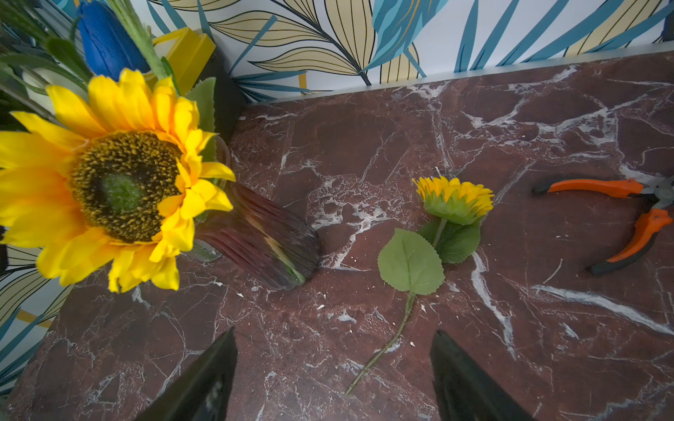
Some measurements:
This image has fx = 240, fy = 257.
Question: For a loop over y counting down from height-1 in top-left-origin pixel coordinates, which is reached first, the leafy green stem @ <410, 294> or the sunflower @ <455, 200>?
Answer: The leafy green stem

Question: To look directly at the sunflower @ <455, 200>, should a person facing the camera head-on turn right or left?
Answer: Left

